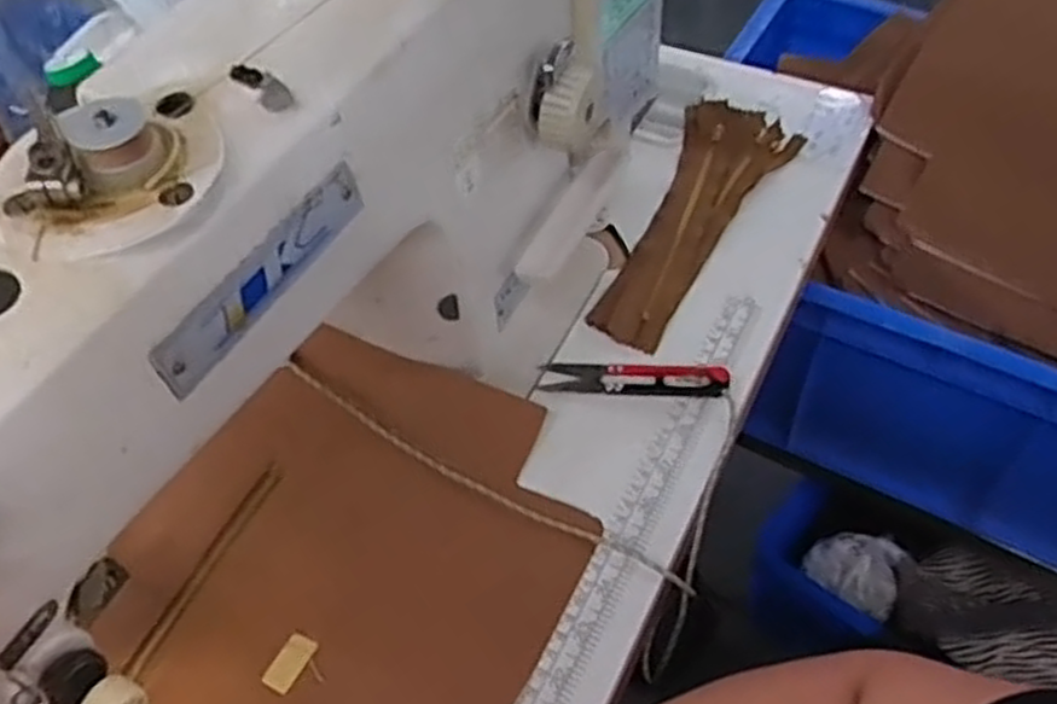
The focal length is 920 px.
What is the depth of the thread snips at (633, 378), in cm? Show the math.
Opposite edges: (540, 378), (730, 381)
Real span ~ 10.8 cm
Span in the image = sqrt((730 - 540)**2 + (381 - 378)**2) = 190 px
Distance = focal length * real span / span in the image = 920 * 10.8 / 190 = 52.3 cm
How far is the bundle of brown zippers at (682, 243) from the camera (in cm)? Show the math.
Opposite edges: (759, 111), (613, 340)
Real span ~ 17.4 cm
Span in the image = sqrt((759 - 613)**2 + (340 - 111)**2) = 272 px
Distance = focal length * real span / span in the image = 920 * 17.4 / 272 = 58.9 cm
